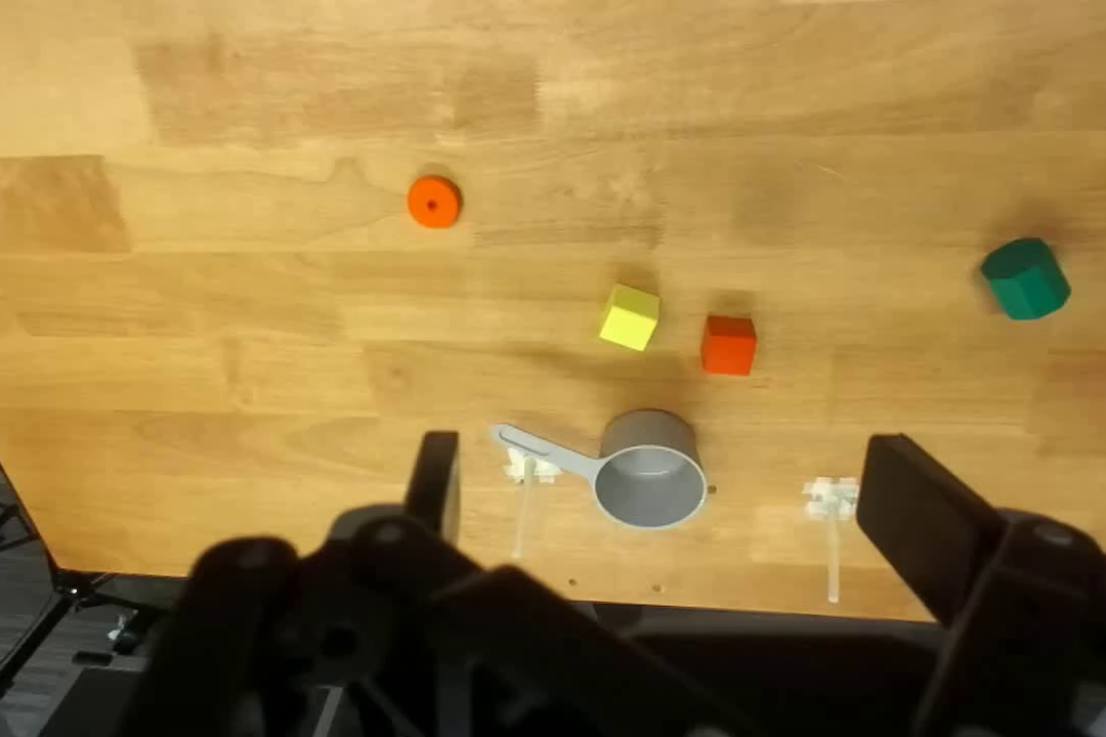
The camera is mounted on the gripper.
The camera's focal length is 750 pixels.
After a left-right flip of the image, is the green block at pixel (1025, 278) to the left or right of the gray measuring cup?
left
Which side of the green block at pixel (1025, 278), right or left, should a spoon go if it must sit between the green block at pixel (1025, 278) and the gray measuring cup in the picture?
left
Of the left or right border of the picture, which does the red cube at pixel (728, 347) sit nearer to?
right
